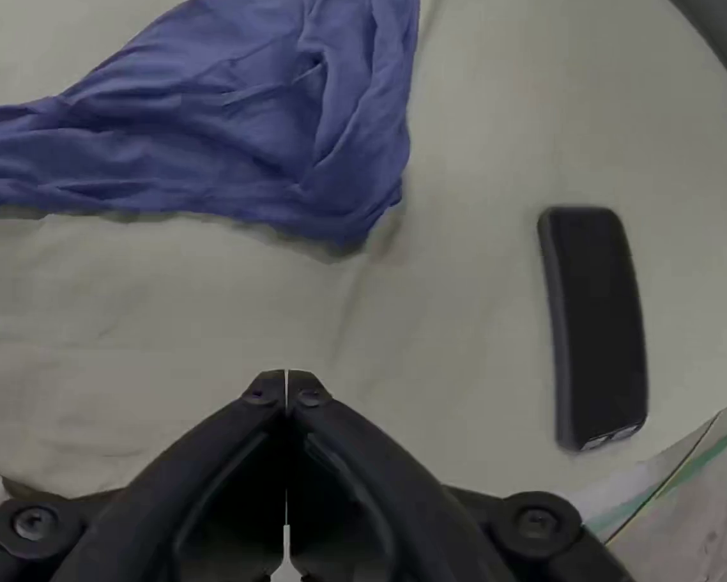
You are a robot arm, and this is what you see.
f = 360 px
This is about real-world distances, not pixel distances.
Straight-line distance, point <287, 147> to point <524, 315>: 18 cm.
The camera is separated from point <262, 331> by 20 cm.
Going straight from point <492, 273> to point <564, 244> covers 6 cm.
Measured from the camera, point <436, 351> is 20 cm away.
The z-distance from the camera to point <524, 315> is 21 cm.
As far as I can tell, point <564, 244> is 22 cm from the camera.
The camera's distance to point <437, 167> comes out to 23 cm.
